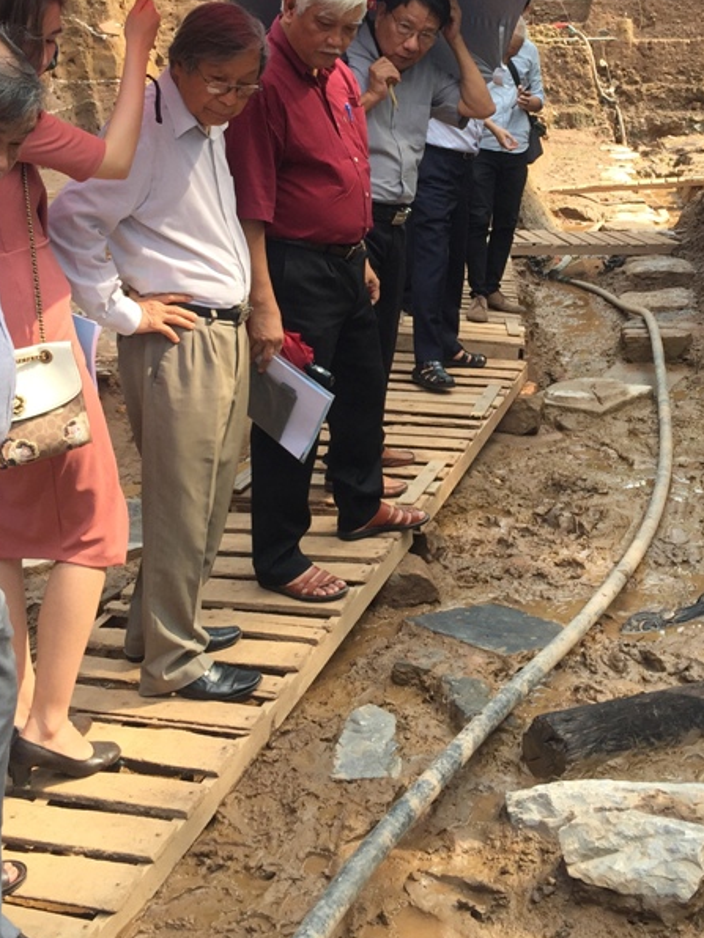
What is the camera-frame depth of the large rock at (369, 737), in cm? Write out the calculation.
Edge pixels: (367, 703), (367, 779)
Actual size across the line of sight ≈ 21.2 cm
Size in the image = 779 − 703 = 76 px
Focal length ≈ 1240 px
Distance from the camera = focal length × actual size / size in the image = 1240 × 21.2 / 76 = 345.9 cm
